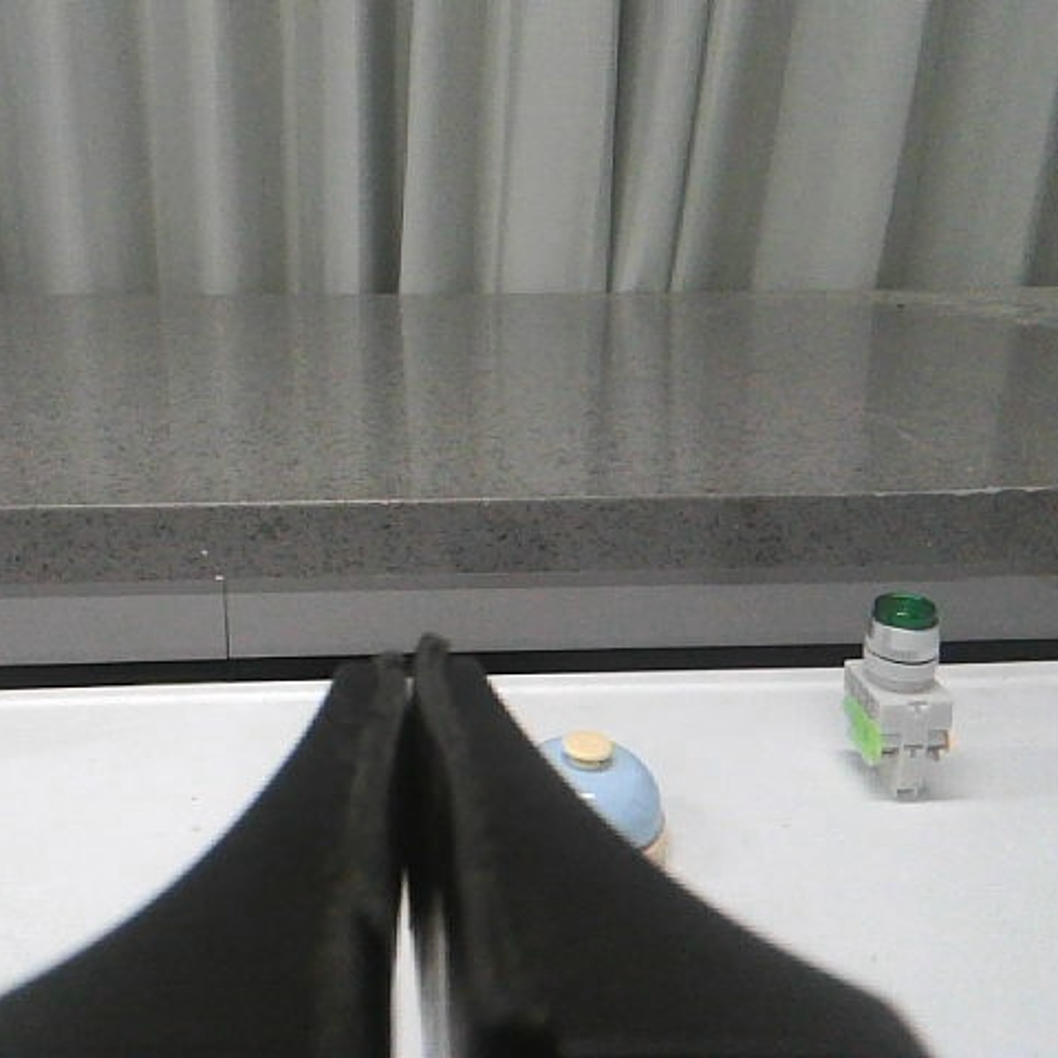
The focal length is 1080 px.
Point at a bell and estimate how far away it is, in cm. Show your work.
Position in the image: (613, 785)
Edge pixels: (565, 735), (664, 828)
Size in the image = √((664 - 565)² + (828 - 735)²) = 136 px
True size ≈ 5.0 cm
Distance from the camera = focal length × true size / size in the image = 1080 × 5.0 / 136 = 39.7 cm
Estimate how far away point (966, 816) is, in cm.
43.8
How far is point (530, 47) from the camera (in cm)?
103.6
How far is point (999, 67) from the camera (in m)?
1.12
